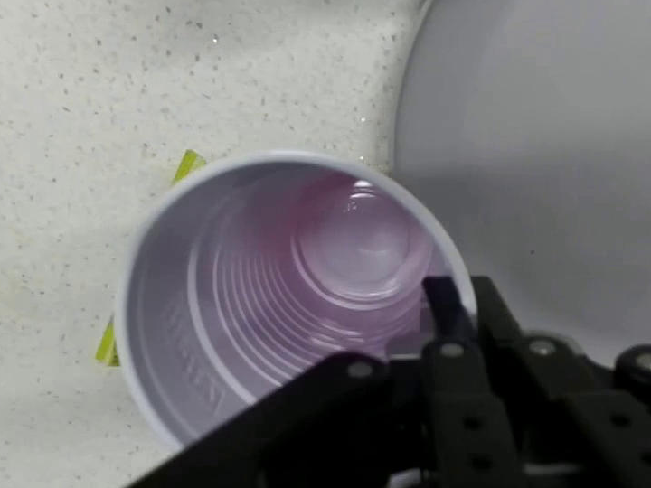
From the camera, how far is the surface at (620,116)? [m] Somewhere near 0.289 meters.
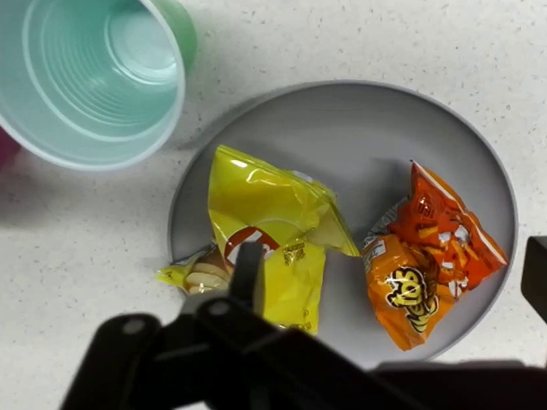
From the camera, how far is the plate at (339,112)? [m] Somewhere near 0.334 meters.
